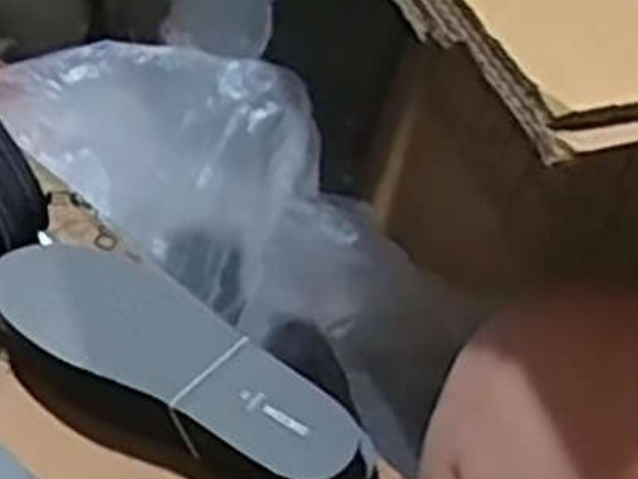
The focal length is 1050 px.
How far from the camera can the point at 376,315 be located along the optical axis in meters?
0.76

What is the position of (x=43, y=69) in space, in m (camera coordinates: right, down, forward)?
(-0.238, -0.147, 0.893)

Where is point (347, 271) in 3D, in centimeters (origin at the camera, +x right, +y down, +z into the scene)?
(1.7, 2.3, 74.2)

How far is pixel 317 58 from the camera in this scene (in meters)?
0.98

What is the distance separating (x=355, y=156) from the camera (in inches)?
40.32

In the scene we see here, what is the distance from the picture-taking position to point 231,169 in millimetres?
882

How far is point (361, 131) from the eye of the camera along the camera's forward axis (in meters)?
1.02

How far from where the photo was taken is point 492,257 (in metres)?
0.74

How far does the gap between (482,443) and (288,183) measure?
0.29 meters

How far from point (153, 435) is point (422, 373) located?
0.996 feet

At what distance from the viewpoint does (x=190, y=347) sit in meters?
0.49

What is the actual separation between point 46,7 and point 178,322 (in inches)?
37.45

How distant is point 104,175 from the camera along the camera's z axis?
2.940 ft

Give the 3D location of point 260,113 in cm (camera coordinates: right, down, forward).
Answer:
(-4.7, -9.3, 79.9)

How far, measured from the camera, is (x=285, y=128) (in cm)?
79.8

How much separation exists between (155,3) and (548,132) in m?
0.87
